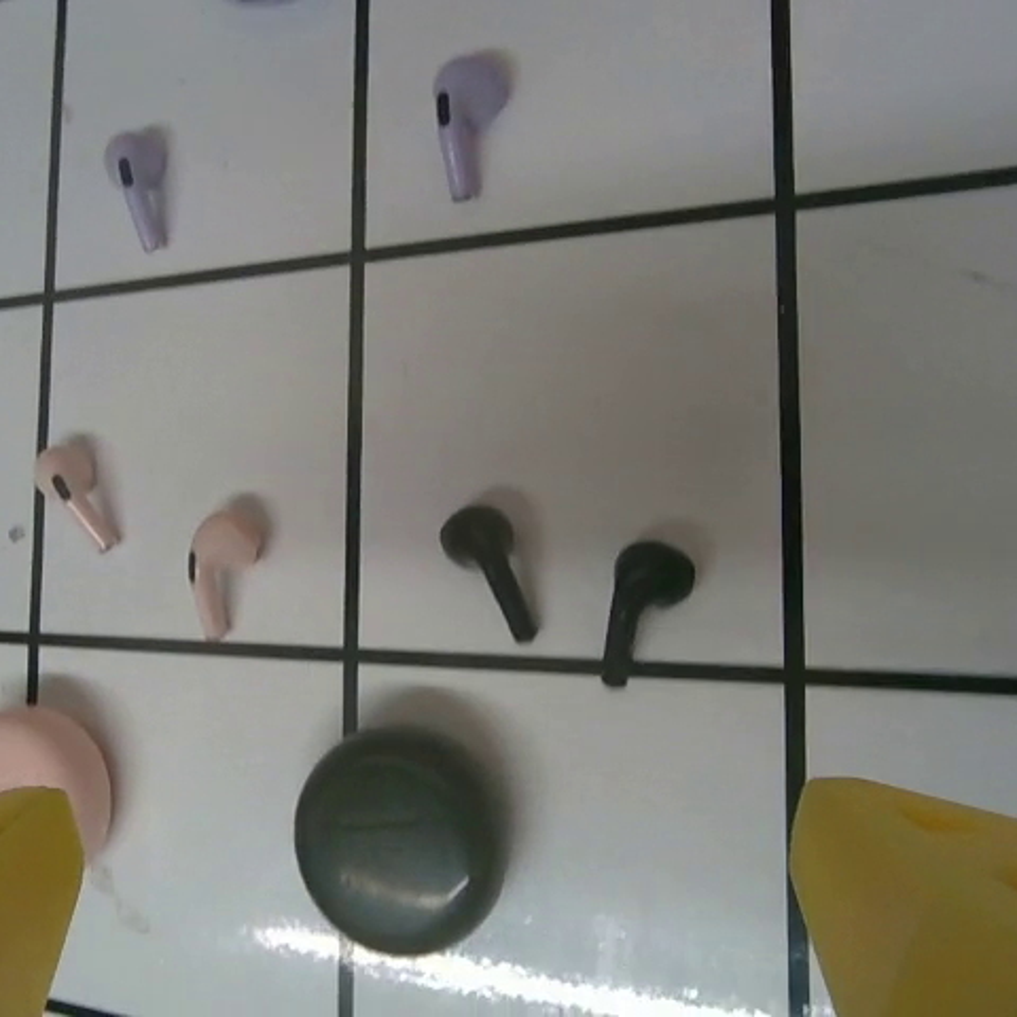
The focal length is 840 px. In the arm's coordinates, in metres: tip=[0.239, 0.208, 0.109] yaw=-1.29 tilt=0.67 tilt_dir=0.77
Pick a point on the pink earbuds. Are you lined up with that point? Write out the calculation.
Pink earbuds: pixel (221, 556)
Going straight down, the gripper lands at: (588, 721)
Error right in the image ≈ -0.087 m
Error up in the image ≈ 0.040 m
Image right, in the arm's axes = (cos(yaw), sin(yaw)) = (cos(-1.29), sin(-1.29)) = (0.277, -0.961)
Image up, in the arm's axes = (-sin(yaw), cos(yaw)) = (0.961, 0.277)
Move = error right * image right + error up * image up = -0.087 * (0.277, -0.961) + 0.040 * (0.961, 0.277) = (0.014, 0.095) m
New position = tip + move = (0.239, 0.208) + (0.014, 0.095) = (0.253, 0.303) m
Distance to move = sqrt(0.014^2 + 0.095^2) = 0.096 m
Lined up (within 0.02 m)? 0.096 >= 0.02, so no
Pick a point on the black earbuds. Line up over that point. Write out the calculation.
Black earbuds: pixel (490, 560)
Going straight down, the gripper lands at: (588, 721)
Error right in the image ≈ -0.019 m
Error up in the image ≈ 0.037 m
Image right, in the arm's axes = (cos(yaw), sin(yaw)) = (cos(-1.29), sin(-1.29)) = (0.277, -0.961)
Image up, in the arm's axes = (-sin(yaw), cos(yaw)) = (0.961, 0.277)
Move = error right * image right + error up * image up = -0.019 * (0.277, -0.961) + 0.037 * (0.961, 0.277) = (0.030, 0.029) m
New position = tip + move = (0.239, 0.208) + (0.030, 0.029) = (0.269, 0.237) m
Distance to move = sqrt(0.030^2 + 0.029^2) = 0.042 m
Lined up to begin with (within 0.02 m)? 0.042 >= 0.02, so no
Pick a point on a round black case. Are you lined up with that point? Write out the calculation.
Round black case: pixel (399, 837)
Going straight down, the gripper lands at: (588, 721)
Error right in the image ≈ -0.038 m
Error up in the image ≈ -0.023 m
Image right, in the arm's axes = (cos(yaw), sin(yaw)) = (cos(-1.29), sin(-1.29)) = (0.277, -0.961)
Image up, in the arm's axes = (-sin(yaw), cos(yaw)) = (0.961, 0.277)
Move = error right * image right + error up * image up = -0.038 * (0.277, -0.961) + (-0.023) * (0.961, 0.277) = (-0.033, 0.030) m
New position = tip + move = (0.239, 0.208) + (-0.033, 0.030) = (0.206, 0.238) m
Distance to move = sqrt((-0.033)^2 + 0.030^2) = 0.045 m
Lined up (within 0.02 m)? 0.045 >= 0.02, so no
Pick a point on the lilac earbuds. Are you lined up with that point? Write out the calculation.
Lilac earbuds: pixel (462, 117)
Going straight down, the gripper lands at: (588, 721)
Error right in the image ≈ -0.022 m
Error up in the image ≈ 0.142 m
Image right, in the arm's axes = (cos(yaw), sin(yaw)) = (cos(-1.29), sin(-1.29)) = (0.277, -0.961)
Image up, in the arm's axes = (-sin(yaw), cos(yaw)) = (0.961, 0.277)
Move = error right * image right + error up * image up = -0.022 * (0.277, -0.961) + 0.142 * (0.961, 0.277) = (0.130, 0.060) m
New position = tip + move = (0.239, 0.208) + (0.130, 0.060) = (0.369, 0.268) m
Distance to move = sqrt(0.130^2 + 0.060^2) = 0.143 m
Lined up (within 0.02 m)? 0.143 >= 0.02, so no
